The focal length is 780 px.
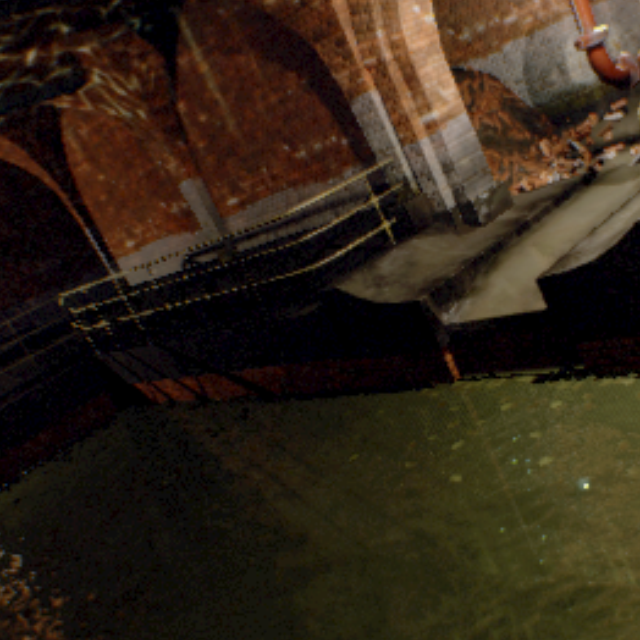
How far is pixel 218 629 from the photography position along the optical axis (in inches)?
563

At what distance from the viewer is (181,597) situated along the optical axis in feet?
51.1

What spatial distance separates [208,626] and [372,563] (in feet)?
13.1

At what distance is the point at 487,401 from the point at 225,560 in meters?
8.40

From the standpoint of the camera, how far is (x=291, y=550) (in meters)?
14.0

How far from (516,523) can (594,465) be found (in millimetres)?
1610

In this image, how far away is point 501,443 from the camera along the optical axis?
9.39m

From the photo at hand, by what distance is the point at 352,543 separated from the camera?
12775 millimetres

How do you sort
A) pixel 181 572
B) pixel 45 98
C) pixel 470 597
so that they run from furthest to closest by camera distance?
1. pixel 181 572
2. pixel 45 98
3. pixel 470 597

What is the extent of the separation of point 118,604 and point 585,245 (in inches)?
467

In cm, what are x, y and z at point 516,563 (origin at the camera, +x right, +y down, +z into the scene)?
(264, 323, 1000)

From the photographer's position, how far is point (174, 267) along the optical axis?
55.9ft

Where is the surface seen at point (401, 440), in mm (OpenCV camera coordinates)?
(1162, 1645, 10471)

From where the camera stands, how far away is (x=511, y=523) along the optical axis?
9680 mm

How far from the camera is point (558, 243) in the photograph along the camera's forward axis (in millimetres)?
8835

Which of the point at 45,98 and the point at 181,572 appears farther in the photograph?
the point at 181,572

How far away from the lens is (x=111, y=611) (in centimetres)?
1541

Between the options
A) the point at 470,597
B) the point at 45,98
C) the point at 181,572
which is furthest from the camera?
the point at 181,572

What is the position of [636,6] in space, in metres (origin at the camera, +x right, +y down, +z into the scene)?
(6.59, -6.48, 15.52)

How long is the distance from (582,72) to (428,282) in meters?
7.22

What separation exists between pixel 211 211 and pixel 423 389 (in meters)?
6.95
